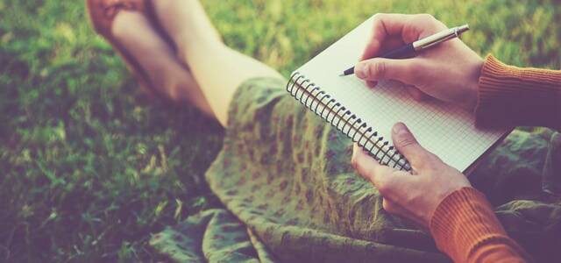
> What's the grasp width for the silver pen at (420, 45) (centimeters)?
1.0 cm
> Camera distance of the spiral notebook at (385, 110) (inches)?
30.8 in
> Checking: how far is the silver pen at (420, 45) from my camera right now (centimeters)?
77.3 cm
